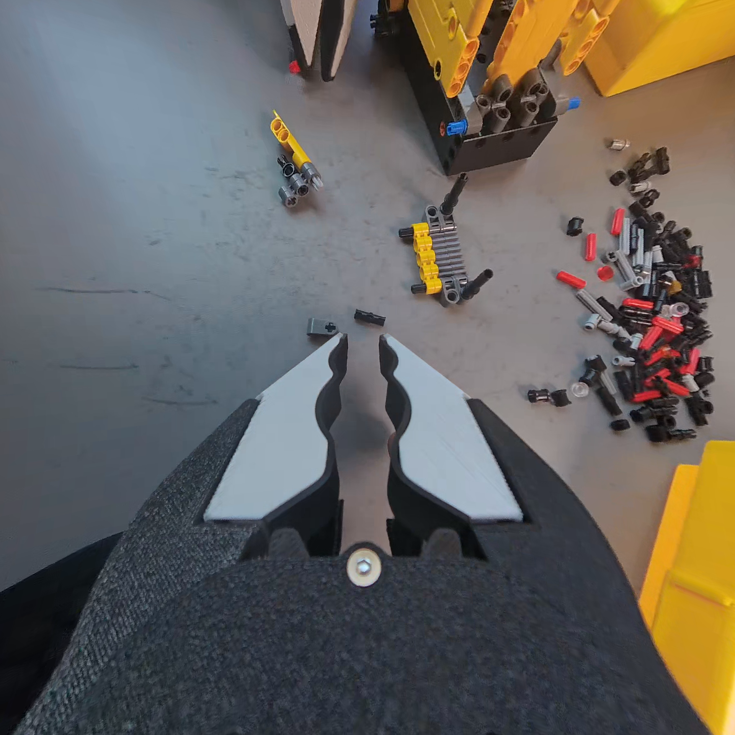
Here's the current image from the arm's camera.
(1) I'd like the distance from the camera to the grey table located at 119,238. Answer in centimetres. Tell me briefly.
Solution: The grey table located at 119,238 sits about 15.4 cm away.
(2) Between the yellow-and-grey subassembly located at 439,254 and pixel 324,311, how far is it? Answer in centimetres. Tell me briefly.
Solution: They're about 6.9 cm apart.
(3) Okay, pixel 391,363 versus pixel 324,311: which one's closer to the camera? Tell me briefly.
Solution: The nearer one is pixel 391,363.
(4) How far is the yellow-and-grey subassembly located at 439,254 from me, looking through this camera? Answer in centimetres. Tell me briefly.
Solution: 16.5 cm from the camera.
(5) What's the distance to pixel 123,115 from the camera position? Answer in centimetres. Tell me briefly.
Solution: Roughly 16.3 cm.
